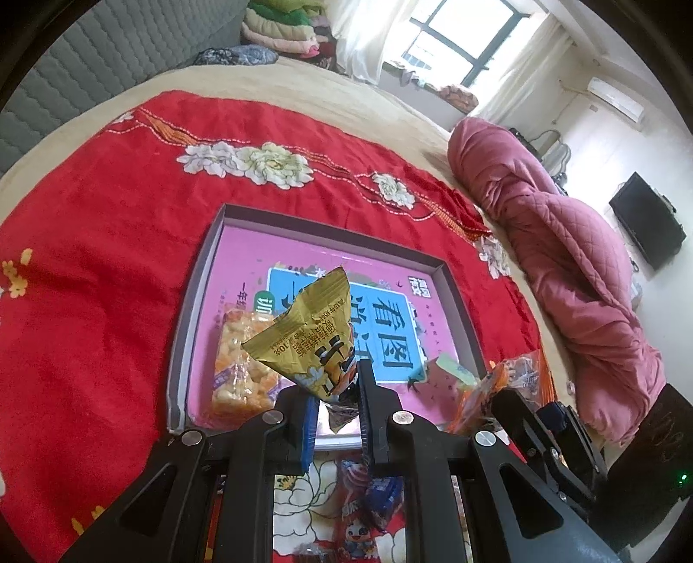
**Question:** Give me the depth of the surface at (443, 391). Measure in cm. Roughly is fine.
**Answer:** 26 centimetres

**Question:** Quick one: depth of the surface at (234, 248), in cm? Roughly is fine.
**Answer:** 26 centimetres

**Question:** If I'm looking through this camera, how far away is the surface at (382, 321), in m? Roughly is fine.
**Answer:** 0.28 metres

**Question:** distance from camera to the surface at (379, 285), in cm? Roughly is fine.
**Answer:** 32 centimetres

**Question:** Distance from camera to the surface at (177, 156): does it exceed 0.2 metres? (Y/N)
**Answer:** Y

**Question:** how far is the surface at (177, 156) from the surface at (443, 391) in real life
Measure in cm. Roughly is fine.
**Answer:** 46 centimetres

